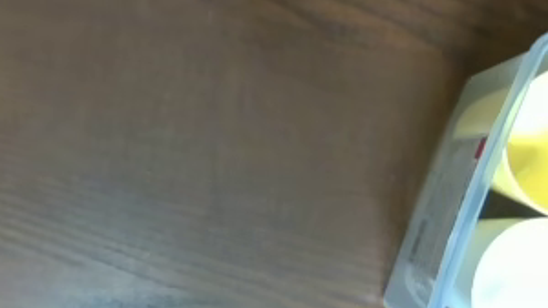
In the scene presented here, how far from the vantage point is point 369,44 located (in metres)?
0.386

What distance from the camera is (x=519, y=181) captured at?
361mm

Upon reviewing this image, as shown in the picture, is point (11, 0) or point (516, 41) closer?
point (11, 0)

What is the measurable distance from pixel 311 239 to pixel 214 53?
5.24 inches

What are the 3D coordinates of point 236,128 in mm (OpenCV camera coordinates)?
(-25, -16, 375)

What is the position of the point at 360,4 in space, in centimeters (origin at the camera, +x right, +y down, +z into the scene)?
(5.4, -9.5, 38.5)

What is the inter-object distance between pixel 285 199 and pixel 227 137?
0.177ft

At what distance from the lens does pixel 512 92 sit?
0.301m

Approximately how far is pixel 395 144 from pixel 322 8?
99 millimetres

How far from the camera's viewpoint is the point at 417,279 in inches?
13.67

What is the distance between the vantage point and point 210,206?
37.4cm

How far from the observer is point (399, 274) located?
0.378 m

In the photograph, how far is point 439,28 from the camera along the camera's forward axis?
1.286 ft

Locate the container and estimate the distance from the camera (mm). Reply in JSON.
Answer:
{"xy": [424, 276], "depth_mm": 327}

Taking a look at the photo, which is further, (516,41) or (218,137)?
(516,41)

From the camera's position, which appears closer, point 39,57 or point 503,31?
point 39,57

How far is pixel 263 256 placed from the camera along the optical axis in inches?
14.92

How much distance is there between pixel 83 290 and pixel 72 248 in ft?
0.090
